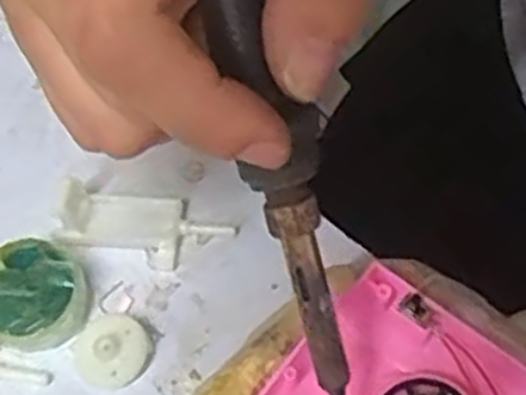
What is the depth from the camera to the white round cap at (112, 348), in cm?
26.7
